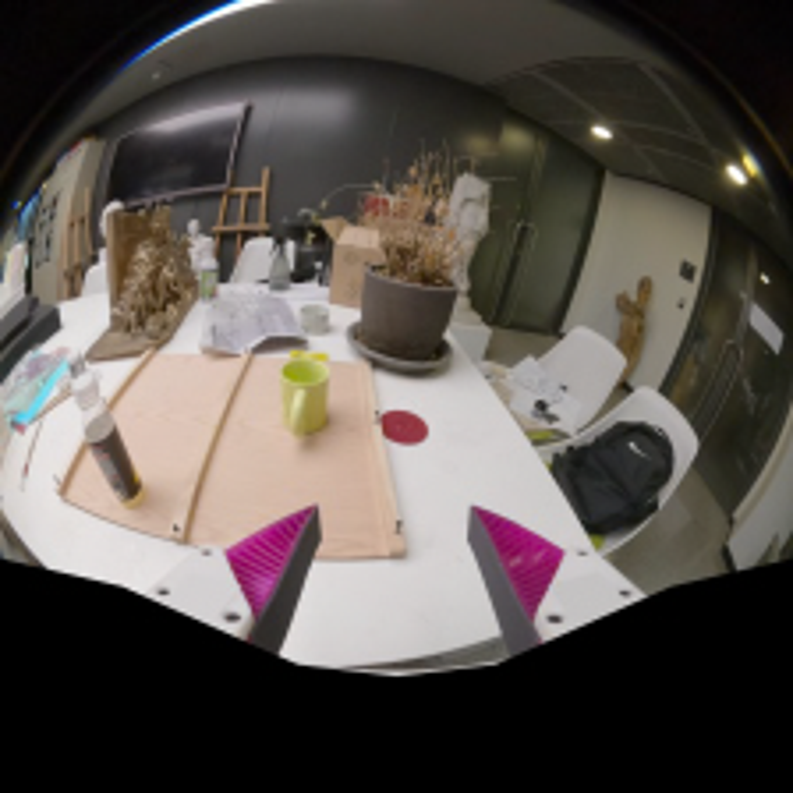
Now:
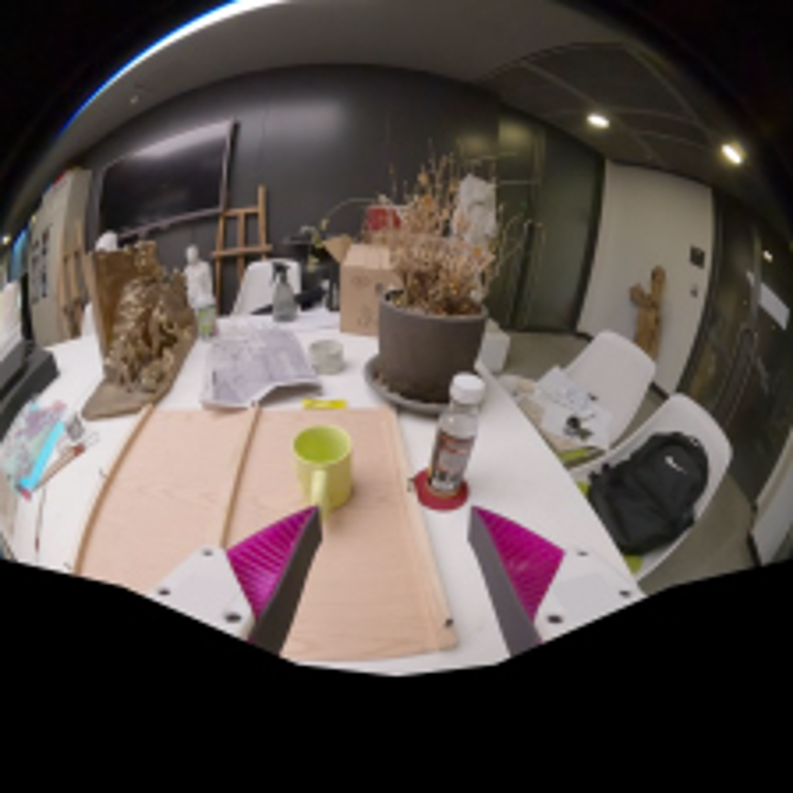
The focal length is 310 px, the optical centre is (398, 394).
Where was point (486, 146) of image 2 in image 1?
[488, 147]
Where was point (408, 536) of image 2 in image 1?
[371, 459]
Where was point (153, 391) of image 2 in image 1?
[157, 337]
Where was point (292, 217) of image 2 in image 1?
[291, 200]
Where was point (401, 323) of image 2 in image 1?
[381, 290]
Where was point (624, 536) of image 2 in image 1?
[586, 513]
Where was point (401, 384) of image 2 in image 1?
[377, 342]
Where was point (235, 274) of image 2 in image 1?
[233, 249]
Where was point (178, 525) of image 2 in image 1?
[170, 441]
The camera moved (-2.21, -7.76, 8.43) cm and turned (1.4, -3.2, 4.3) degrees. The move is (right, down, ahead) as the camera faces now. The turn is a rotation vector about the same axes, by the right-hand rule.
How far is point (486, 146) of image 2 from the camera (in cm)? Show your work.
Same point in image 1: (488, 147)
Lens distortion: too large to triangulate
Estimated depth ≈ 207.9 cm
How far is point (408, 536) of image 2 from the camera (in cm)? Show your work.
Same point in image 1: (371, 459)
Lens distortion: too large to triangulate
Estimated depth ≈ 38.6 cm
